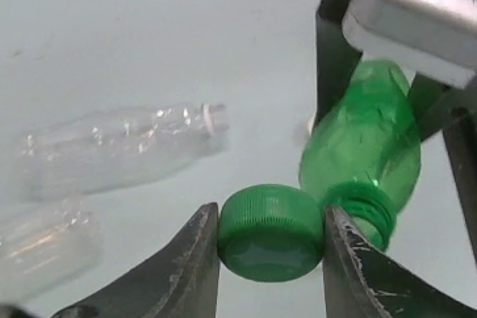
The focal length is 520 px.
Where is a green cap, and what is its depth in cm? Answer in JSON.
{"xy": [270, 222], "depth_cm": 13.3}
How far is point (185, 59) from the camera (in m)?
0.581
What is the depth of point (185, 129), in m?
0.512
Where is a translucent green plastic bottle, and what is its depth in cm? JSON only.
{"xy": [360, 160], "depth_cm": 21.5}
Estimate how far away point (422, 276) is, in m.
0.449
